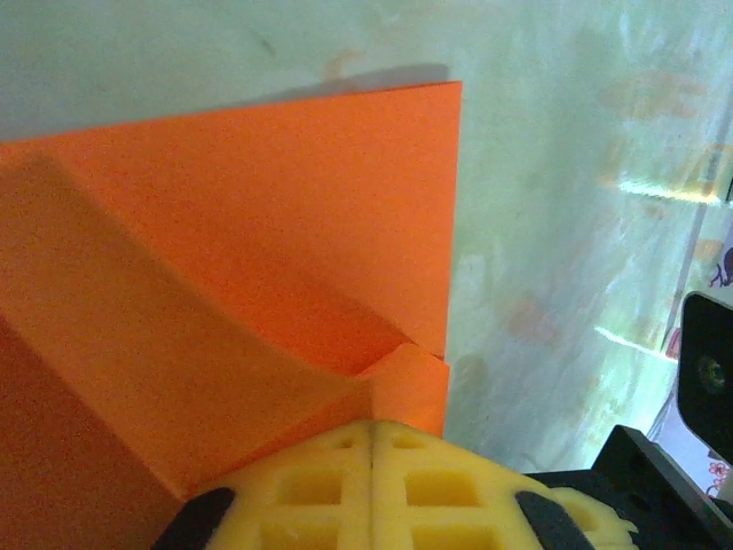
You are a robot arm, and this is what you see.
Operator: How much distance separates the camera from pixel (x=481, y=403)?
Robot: About 134 millimetres.
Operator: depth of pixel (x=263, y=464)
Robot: About 71 millimetres.
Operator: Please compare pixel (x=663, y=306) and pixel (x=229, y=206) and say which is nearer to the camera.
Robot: Pixel (x=229, y=206).
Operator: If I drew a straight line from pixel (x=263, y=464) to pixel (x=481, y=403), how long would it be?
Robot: About 81 millimetres.
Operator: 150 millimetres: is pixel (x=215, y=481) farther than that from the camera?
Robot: No.
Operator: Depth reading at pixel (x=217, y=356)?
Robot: About 61 millimetres.
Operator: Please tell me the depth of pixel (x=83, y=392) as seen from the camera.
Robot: About 50 millimetres.
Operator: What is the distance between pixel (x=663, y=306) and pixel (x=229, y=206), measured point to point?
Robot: About 353 millimetres.
